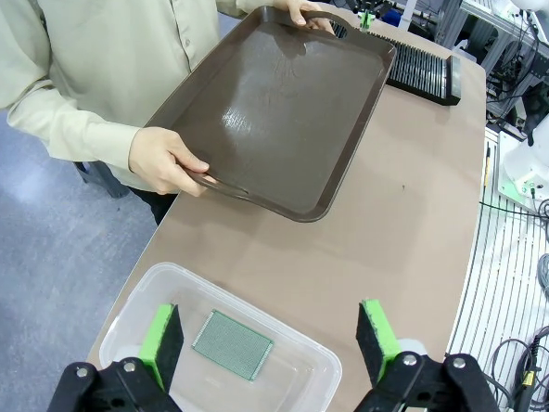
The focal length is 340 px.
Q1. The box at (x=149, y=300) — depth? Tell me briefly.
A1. 50.0 centimetres from the camera.

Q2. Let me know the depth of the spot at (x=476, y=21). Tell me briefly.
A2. 165.5 centimetres.

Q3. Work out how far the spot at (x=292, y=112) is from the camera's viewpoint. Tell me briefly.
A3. It's roughly 50.1 centimetres from the lens.

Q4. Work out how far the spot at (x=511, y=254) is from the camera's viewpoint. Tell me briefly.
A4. It's 75.2 centimetres away.

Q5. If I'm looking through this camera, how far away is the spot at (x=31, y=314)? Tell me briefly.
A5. Approximately 130.2 centimetres.

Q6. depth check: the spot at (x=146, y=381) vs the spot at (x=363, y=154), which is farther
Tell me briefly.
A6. The spot at (x=363, y=154) is the more distant one.

